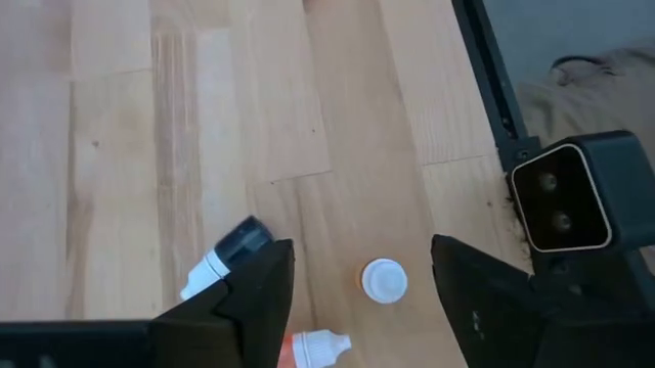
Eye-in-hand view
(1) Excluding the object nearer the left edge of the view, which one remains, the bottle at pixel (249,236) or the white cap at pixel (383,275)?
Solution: the white cap
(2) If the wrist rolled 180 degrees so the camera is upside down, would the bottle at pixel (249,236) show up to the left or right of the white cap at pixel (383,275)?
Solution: right
